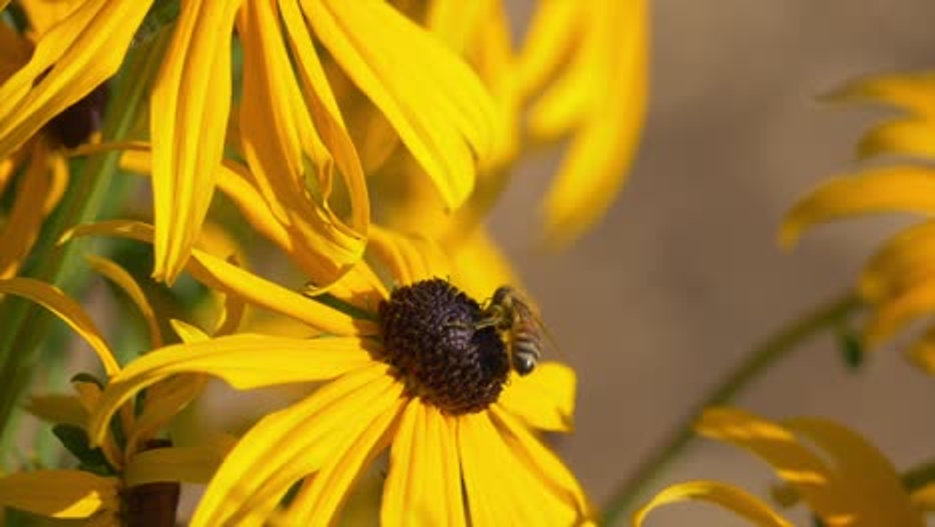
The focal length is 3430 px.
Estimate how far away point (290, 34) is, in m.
0.441
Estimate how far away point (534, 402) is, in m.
0.473
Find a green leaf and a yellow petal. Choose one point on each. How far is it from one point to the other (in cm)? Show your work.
Green leaf: at (82, 450), depth ≈ 42.9 cm
Yellow petal: at (242, 284), depth ≈ 43.4 cm
Gap in the image plane ≈ 2.9 cm
Depth gap = 43.4 - 42.9 = 0.5 cm
Total distance = √(gap in the image plane² + depth gap²) = √(2.9² + 0.5²) = 2.9 cm
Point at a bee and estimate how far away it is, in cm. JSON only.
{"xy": [516, 328], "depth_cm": 46.8}
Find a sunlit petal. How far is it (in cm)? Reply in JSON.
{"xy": [232, 366], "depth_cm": 41.9}
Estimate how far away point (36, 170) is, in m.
0.466
